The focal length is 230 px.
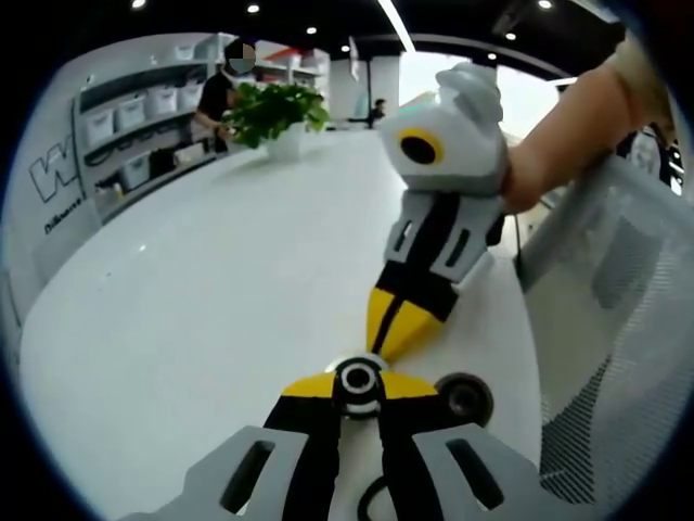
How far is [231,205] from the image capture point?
0.396 metres

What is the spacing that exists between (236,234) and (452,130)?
303mm

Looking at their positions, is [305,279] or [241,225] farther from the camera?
[241,225]

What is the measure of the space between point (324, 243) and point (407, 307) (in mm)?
157

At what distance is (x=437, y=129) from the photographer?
0.087 metres

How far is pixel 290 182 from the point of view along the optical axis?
476 millimetres

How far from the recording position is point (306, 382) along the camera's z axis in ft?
0.307

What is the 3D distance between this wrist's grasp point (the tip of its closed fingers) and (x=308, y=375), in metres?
0.045

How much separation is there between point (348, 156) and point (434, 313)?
2.177ft

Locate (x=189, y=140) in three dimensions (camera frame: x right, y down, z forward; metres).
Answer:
(-1.886, -1.442, 1.827)

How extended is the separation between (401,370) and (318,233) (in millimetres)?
199

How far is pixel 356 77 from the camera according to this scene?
1.542 meters

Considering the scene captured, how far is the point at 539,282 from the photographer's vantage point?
206mm

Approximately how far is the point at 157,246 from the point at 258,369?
1.089ft

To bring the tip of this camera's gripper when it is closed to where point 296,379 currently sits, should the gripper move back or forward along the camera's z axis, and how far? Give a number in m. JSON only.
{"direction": "forward", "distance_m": 0.023}

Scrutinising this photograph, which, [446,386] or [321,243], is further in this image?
[321,243]

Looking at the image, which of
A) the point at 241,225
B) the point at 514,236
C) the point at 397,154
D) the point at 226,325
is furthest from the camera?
the point at 241,225

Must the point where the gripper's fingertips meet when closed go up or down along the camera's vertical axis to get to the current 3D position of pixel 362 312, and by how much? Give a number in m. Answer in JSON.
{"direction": "up", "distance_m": 0.022}

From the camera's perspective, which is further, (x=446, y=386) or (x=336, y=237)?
(x=336, y=237)

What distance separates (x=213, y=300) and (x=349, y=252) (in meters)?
0.155

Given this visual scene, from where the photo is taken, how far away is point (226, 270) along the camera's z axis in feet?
0.765

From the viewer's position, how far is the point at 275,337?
166mm

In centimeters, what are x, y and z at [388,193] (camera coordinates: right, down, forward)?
(6.0, -13.1, 39.4)

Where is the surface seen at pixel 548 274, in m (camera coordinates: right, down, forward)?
(0.223, 0.008, 0.197)

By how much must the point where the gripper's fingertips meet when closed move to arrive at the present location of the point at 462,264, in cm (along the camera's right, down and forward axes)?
(5.8, -6.0, 0.7)

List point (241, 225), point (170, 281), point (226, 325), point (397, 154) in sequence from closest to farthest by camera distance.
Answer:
point (397, 154) → point (226, 325) → point (170, 281) → point (241, 225)

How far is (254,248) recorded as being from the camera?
0.267 metres
